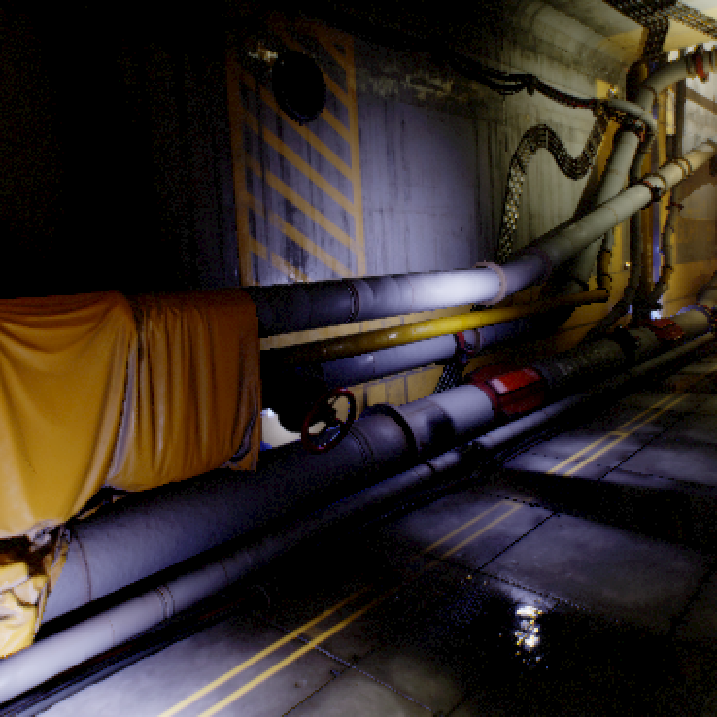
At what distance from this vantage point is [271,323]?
19.1 ft

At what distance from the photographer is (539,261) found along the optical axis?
9.55 meters

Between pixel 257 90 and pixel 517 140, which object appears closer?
pixel 257 90

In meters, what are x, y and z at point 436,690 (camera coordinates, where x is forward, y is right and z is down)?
(3.97, 0.48, 1.99)

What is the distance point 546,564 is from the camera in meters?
5.36

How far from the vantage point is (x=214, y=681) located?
421 centimetres

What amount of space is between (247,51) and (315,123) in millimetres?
1199

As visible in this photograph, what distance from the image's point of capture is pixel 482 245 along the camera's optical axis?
414 inches

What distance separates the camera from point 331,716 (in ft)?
12.6

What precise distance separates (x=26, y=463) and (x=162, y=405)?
108 cm

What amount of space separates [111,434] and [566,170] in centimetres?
1088

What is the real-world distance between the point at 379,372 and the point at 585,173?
8367 mm

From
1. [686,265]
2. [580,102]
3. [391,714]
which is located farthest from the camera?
[686,265]

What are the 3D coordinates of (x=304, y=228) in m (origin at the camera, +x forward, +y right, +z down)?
(7.59, -0.66, -1.65)

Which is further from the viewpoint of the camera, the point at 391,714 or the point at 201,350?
the point at 201,350

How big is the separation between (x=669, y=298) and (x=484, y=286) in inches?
475

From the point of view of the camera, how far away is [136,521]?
5061mm

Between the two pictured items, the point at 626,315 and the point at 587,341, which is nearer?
the point at 587,341

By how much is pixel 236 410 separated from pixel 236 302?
96 centimetres

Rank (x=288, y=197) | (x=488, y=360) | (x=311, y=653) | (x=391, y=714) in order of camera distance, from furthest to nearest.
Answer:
(x=488, y=360)
(x=288, y=197)
(x=311, y=653)
(x=391, y=714)

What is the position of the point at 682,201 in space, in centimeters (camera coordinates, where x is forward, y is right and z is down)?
(1849, 1002, -492)

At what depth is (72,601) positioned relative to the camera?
15.3 feet

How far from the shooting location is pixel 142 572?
5.03 m
